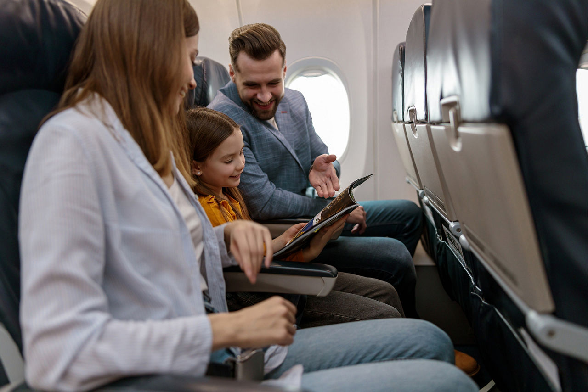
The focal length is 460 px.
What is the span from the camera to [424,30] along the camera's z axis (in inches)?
66.0

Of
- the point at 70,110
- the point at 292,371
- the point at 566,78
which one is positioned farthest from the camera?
the point at 292,371

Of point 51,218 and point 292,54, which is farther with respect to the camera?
point 292,54

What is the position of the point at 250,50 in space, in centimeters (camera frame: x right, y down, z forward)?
(-21, -70, 221)

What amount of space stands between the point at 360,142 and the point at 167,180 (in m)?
2.89

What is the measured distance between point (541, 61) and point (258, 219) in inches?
66.6

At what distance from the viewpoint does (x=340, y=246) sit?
2.23 m

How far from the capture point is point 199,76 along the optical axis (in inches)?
106

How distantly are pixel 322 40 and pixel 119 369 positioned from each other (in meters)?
3.36

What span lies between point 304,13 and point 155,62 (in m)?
2.93

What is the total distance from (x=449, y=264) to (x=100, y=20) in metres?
1.71

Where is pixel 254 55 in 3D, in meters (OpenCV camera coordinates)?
(-0.19, -0.67, 2.22)

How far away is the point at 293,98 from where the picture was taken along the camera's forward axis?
273cm

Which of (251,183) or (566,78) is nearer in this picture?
(566,78)

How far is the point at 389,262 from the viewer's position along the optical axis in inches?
87.4

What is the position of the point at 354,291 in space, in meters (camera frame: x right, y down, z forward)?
(0.25, 0.39, 1.91)

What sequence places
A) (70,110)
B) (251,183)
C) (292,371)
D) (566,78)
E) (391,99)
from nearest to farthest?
(566,78) < (70,110) < (292,371) < (251,183) < (391,99)

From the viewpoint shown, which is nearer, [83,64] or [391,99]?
[83,64]

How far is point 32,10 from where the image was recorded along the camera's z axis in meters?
1.04

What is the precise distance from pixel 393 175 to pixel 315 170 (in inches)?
63.4

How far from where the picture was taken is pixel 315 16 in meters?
3.65

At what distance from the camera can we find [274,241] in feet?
6.15

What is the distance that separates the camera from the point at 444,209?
5.87 feet
